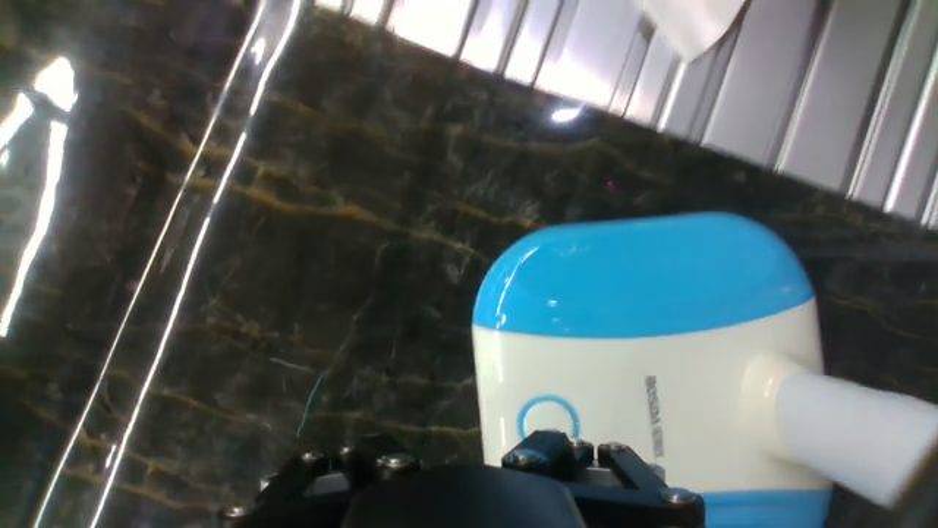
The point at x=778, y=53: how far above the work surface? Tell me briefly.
Its height is 0.000 m.
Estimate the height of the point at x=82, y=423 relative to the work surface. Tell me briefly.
It's 0.000 m up.
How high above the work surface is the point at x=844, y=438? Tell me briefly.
Its height is 0.101 m.
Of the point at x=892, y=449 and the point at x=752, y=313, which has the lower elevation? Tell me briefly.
The point at x=752, y=313 is lower.
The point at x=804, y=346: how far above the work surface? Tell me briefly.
Its height is 0.029 m.
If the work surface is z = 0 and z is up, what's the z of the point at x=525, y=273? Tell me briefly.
Its height is 0.018 m.
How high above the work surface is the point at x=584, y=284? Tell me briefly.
Its height is 0.023 m.
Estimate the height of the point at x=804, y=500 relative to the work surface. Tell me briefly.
Its height is 0.028 m.
